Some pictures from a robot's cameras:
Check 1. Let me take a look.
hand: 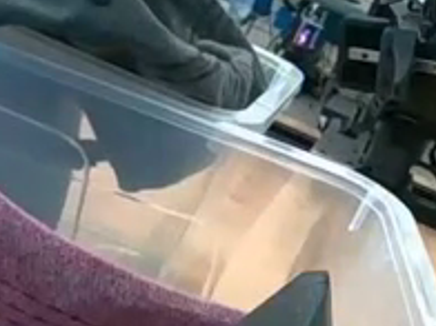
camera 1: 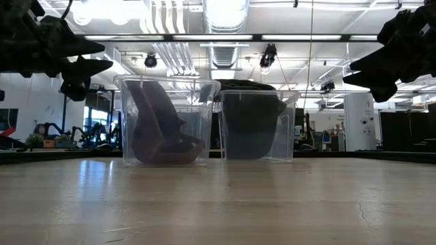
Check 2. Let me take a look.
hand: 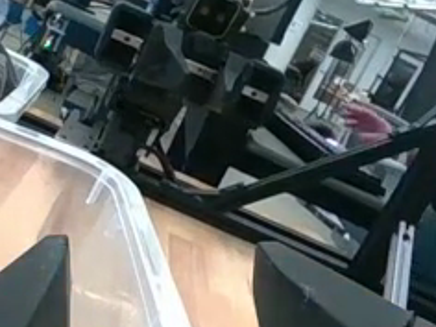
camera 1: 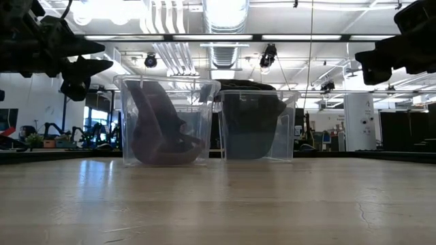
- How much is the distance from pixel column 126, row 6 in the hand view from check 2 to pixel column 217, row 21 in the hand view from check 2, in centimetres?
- 8.6 cm
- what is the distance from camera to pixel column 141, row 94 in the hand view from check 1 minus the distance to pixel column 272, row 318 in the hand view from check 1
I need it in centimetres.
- 24.5 cm
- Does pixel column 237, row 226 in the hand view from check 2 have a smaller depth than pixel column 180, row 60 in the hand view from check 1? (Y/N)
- N
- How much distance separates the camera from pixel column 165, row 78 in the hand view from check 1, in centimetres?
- 33.9 cm
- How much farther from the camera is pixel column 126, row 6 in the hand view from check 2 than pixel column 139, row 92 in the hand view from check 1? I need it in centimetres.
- 22.4 cm
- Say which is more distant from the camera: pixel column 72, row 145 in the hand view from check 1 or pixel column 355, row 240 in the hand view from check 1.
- pixel column 72, row 145 in the hand view from check 1
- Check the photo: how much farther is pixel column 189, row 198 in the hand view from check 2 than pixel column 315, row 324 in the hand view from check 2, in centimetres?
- 57.0 cm
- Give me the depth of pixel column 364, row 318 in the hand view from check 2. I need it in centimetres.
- 7.9 cm
